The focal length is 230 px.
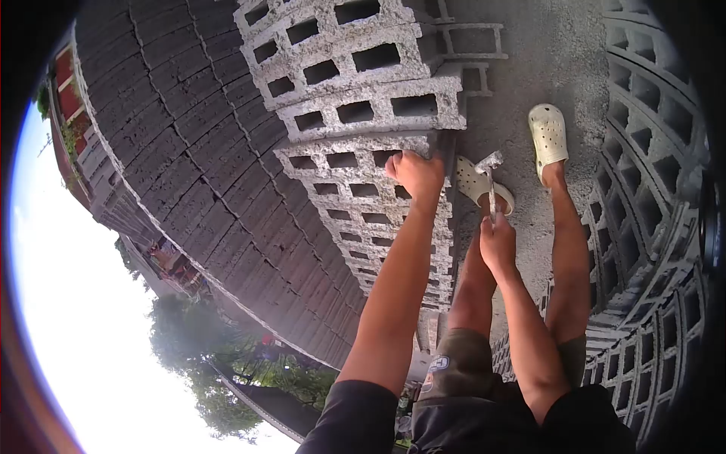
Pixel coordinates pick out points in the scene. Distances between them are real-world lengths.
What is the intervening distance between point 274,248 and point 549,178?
951 millimetres

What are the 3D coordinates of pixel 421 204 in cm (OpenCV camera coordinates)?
(8.8, -2.8, 35.1)

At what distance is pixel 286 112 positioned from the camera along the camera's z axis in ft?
1.525

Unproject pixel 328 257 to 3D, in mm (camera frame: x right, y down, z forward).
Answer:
(-190, 182, 1190)

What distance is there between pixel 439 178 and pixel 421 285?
0.605 feet

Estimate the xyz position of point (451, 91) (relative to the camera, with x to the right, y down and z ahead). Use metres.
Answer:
(0.138, -0.210, 0.309)

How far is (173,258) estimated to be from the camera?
6918 mm

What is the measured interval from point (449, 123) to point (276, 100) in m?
0.386

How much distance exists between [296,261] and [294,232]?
0.433 feet

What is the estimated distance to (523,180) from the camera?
0.592 m

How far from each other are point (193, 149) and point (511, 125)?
3.004 ft

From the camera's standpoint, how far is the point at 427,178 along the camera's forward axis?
1.204ft

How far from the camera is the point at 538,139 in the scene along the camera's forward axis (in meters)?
0.427

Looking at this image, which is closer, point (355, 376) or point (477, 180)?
point (355, 376)

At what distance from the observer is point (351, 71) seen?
1.139 feet

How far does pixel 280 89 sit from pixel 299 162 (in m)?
0.191

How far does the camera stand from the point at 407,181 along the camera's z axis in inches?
15.79

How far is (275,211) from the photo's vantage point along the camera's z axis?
2.742 ft

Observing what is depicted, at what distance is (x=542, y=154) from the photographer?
1.441 ft
